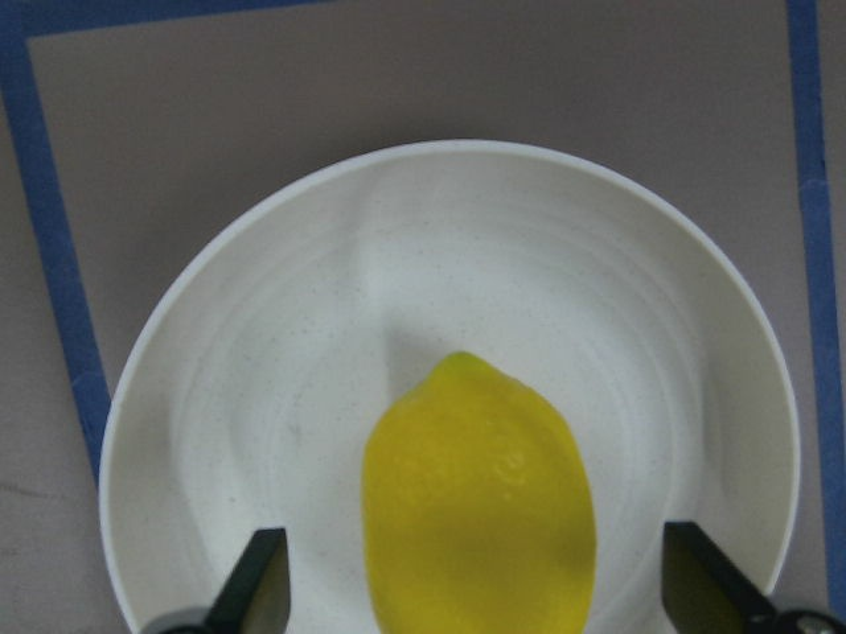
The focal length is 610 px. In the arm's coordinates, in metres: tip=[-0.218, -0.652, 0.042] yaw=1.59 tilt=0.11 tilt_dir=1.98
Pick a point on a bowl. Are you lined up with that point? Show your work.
Bowl: pixel (521, 256)
Going straight down, the gripper lands at: (470, 538)
Error right in the picture: about 0.022 m
Error up in the picture: about 0.074 m
Picture right, in the arm's axes = (cos(yaw), sin(yaw)) = (cos(1.59), sin(1.59)) = (-0.019, 1.000)
Picture up, in the arm's axes = (-sin(yaw), cos(yaw)) = (-1.000, -0.019)
Move = error right * picture right + error up * picture up = 0.022 * (-0.019, 1.000) + 0.074 * (-1.000, -0.019) = (-0.074, 0.021) m
New position = tip + move = (-0.218, -0.652) + (-0.074, 0.021) = (-0.292, -0.631) m
Distance to move = sqrt((-0.074)^2 + 0.021^2) = 0.077 m
Lined up (within 0.02 m)? 0.077 >= 0.02, so no
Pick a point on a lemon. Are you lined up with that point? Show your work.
Lemon: pixel (480, 531)
Going straight down, the gripper lands at: (470, 538)
Error right in the picture: about -0.001 m
Error up in the picture: about 0.011 m
Picture right, in the arm's axes = (cos(yaw), sin(yaw)) = (cos(1.59), sin(1.59)) = (-0.019, 1.000)
Picture up, in the arm's axes = (-sin(yaw), cos(yaw)) = (-1.000, -0.019)
Move = error right * picture right + error up * picture up = -0.001 * (-0.019, 1.000) + 0.011 * (-1.000, -0.019) = (-0.011, -0.001) m
New position = tip + move = (-0.218, -0.652) + (-0.011, -0.001) = (-0.229, -0.653) m
Distance to move = sqrt((-0.011)^2 + (-0.001)^2) = 0.011 m
Lined up (within 0.02 m)? 0.011 < 0.02, so yes
